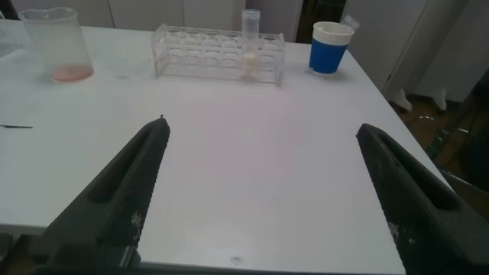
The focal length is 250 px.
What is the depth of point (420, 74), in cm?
170.5
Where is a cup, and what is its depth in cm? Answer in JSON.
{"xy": [331, 33], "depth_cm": 45.0}
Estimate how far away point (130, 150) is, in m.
0.09
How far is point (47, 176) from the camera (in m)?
0.28
